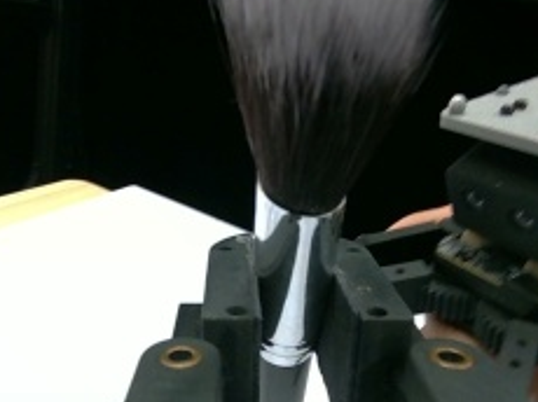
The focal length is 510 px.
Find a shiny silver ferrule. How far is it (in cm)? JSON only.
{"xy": [295, 239], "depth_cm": 8.3}
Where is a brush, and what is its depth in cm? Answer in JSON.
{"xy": [328, 22], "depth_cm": 6.2}
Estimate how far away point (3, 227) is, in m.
0.489
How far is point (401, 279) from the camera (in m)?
0.196
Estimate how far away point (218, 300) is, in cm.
8.2
